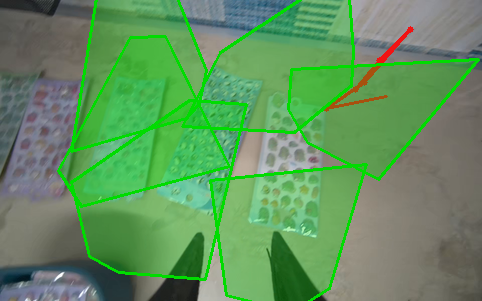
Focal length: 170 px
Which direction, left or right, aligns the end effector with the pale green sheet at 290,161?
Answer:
Right.
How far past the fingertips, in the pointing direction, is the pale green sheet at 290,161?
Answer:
16.8 centimetres.
